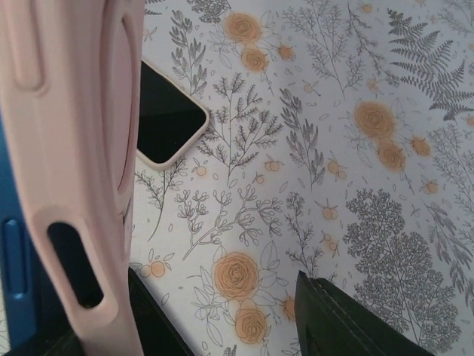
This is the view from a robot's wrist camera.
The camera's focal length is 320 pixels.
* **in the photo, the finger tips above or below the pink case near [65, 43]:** below
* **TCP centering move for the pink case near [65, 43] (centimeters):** 2.0 to the left, then 7.0 up
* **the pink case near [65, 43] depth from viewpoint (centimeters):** 4.3
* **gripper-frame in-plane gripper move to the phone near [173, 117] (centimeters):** 4.0 to the left, then 0.0 up
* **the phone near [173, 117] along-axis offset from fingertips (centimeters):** 21.9
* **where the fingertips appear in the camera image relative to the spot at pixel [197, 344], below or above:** above
